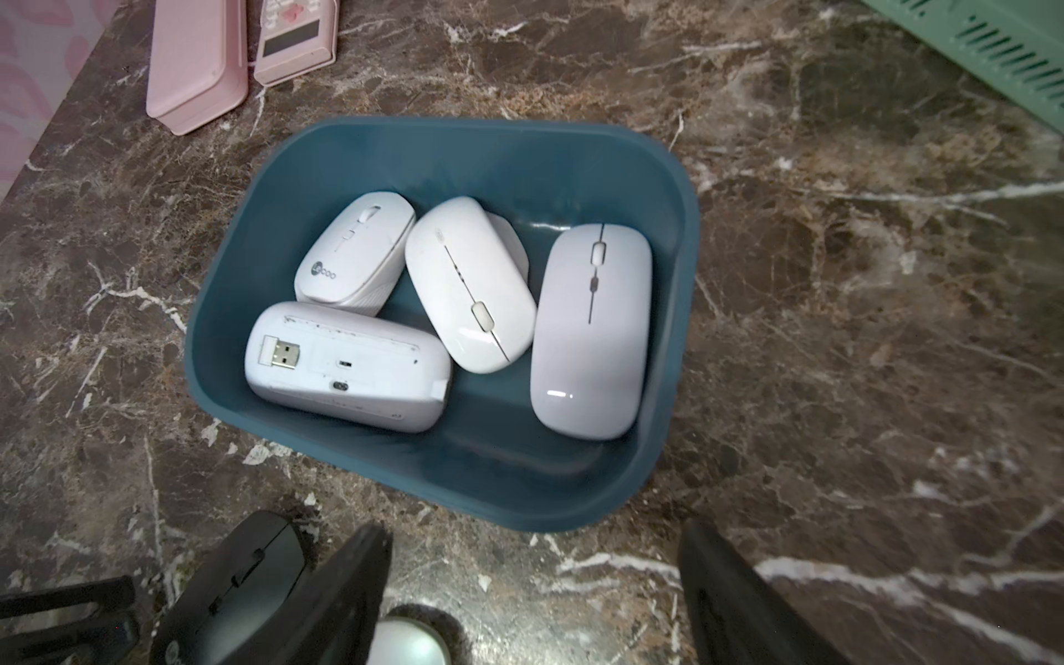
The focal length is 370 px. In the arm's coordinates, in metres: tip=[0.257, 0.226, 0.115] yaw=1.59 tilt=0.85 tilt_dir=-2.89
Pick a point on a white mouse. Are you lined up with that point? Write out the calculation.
White mouse: pixel (589, 328)
Where the gripper would land if lowered vertically: (557, 530)
Offset right in the image ≈ 0.012 m
Offset up in the image ≈ 0.082 m
Image right, in the arm's axes = (cos(yaw), sin(yaw)) = (cos(1.59), sin(1.59)) = (-0.019, 1.000)
Image up, in the arm's axes = (-sin(yaw), cos(yaw)) = (-1.000, -0.019)
Move = offset right · image right + offset up · image up = 0.012 · (-0.019, 1.000) + 0.082 · (-1.000, -0.019) = (-0.082, 0.010) m
Goal = tip + move = (0.257, 0.226) + (-0.082, 0.010) = (0.175, 0.236) m
Distance to move = √((-0.082)² + 0.010²) = 0.083 m
Lined up (within 0.02 m)? 0.083 ≥ 0.02, so no
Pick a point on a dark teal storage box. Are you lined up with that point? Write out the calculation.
Dark teal storage box: pixel (490, 160)
Where the gripper would land if lowered vertically: (557, 530)
Offset right in the image ≈ -0.036 m
Offset up in the image ≈ 0.170 m
Image right, in the arm's axes = (cos(yaw), sin(yaw)) = (cos(1.59), sin(1.59)) = (-0.019, 1.000)
Image up, in the arm's axes = (-sin(yaw), cos(yaw)) = (-1.000, -0.019)
Move = offset right · image right + offset up · image up = -0.036 · (-0.019, 1.000) + 0.170 · (-1.000, -0.019) = (-0.169, -0.039) m
Goal = tip + move = (0.257, 0.226) + (-0.169, -0.039) = (0.088, 0.187) m
Distance to move = √((-0.169)² + (-0.039)²) = 0.173 m
Lined up (within 0.02 m)? 0.173 ≥ 0.02, so no
